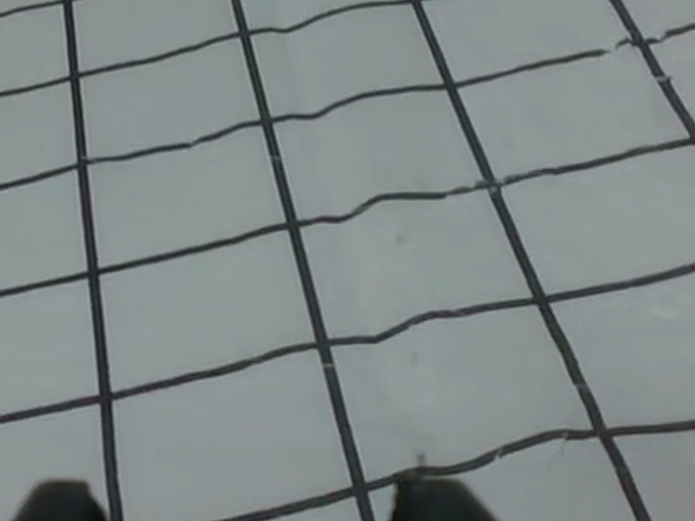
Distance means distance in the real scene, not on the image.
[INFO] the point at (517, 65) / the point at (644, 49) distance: 3.1 centimeters.
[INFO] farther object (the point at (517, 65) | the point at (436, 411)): The point at (517, 65).
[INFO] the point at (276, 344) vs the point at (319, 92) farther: The point at (319, 92).
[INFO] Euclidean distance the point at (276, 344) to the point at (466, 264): 4.6 centimeters.
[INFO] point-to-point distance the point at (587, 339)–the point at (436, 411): 3.5 centimeters.
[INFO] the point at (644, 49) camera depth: 38.3 centimeters.
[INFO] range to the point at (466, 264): 33.6 centimeters.
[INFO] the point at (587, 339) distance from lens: 31.6 centimeters.
